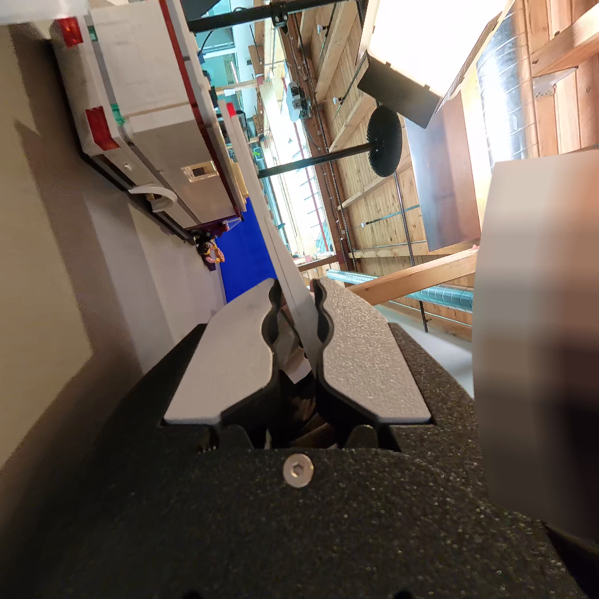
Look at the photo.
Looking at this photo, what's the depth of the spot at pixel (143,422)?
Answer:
Looks like 2.4 inches.
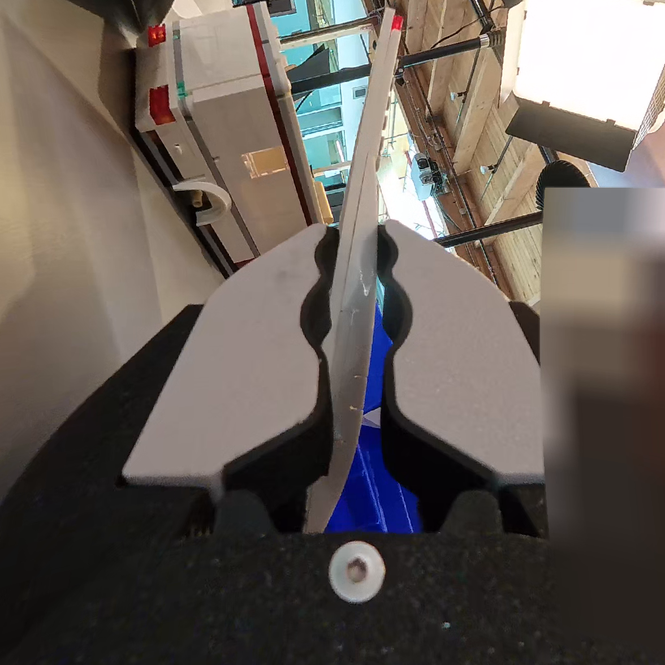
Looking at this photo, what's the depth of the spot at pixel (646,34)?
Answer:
Looks like 23.0 inches.
